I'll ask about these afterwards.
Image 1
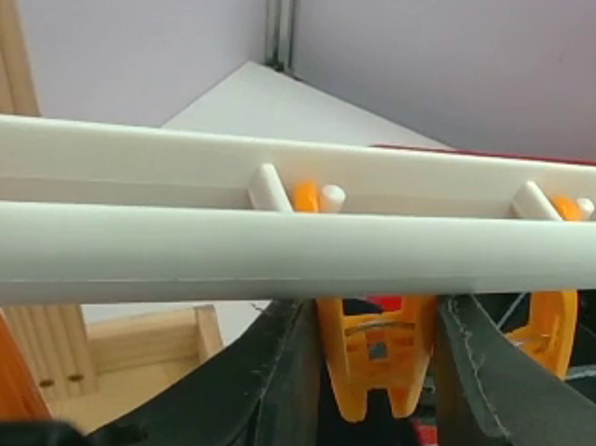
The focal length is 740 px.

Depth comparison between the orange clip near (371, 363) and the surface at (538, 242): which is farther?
the orange clip near (371, 363)

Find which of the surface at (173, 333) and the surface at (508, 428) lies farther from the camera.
the surface at (173, 333)

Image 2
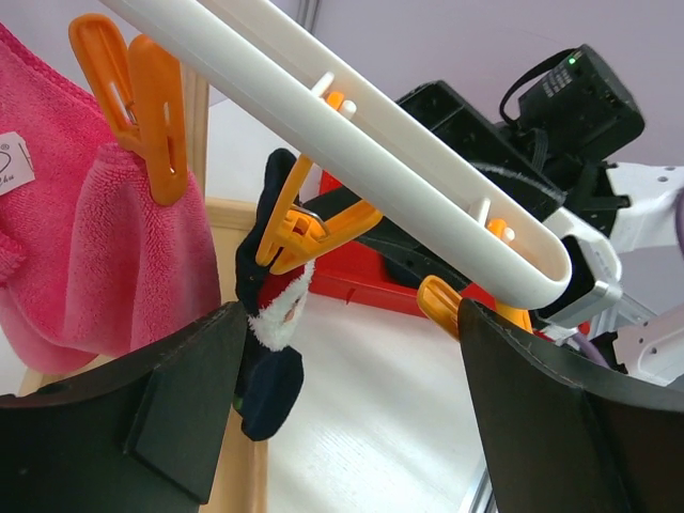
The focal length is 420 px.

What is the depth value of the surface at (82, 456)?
0.062m

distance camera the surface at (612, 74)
0.282m

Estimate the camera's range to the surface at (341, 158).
0.110m

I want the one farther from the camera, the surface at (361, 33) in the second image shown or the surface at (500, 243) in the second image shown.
the surface at (361, 33) in the second image shown

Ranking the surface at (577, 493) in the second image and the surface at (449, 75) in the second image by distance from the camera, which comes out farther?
the surface at (449, 75) in the second image

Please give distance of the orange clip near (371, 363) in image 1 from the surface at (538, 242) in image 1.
0.041m

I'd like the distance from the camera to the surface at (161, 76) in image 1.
0.792m

